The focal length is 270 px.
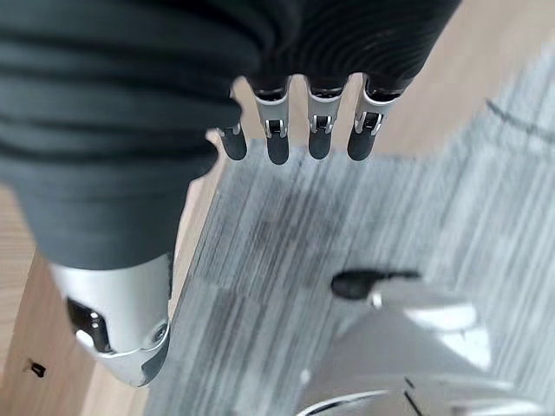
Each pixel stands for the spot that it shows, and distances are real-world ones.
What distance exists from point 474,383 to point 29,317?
0.87 meters

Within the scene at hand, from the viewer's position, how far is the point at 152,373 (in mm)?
92

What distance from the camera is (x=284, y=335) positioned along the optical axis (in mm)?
619

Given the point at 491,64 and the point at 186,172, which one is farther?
the point at 491,64

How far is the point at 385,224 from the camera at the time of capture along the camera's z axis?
579 millimetres

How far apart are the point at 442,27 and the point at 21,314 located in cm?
92.4

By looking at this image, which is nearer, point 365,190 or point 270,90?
point 270,90

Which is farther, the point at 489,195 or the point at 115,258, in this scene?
the point at 489,195

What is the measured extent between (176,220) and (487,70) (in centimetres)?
31.1

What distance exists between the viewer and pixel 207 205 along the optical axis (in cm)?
63.5

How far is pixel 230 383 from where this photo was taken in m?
0.64

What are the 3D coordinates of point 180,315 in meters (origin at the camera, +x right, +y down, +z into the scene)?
(-0.199, 0.228, 0.661)

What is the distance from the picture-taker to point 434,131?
40.6cm

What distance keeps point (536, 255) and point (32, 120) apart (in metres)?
0.77

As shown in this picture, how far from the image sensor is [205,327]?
0.65 meters

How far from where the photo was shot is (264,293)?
2.047 feet

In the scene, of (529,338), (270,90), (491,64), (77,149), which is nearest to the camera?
(77,149)

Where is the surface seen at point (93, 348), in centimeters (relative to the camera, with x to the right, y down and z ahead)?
(-4.5, 3.4, 7.2)

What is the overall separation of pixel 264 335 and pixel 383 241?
1.105 feet

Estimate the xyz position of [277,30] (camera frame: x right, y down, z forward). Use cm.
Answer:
(0.3, -4.2, 6.1)

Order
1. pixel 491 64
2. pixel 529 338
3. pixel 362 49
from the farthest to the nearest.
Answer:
pixel 529 338
pixel 491 64
pixel 362 49

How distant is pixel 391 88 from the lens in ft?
0.34

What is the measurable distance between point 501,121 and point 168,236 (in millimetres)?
714
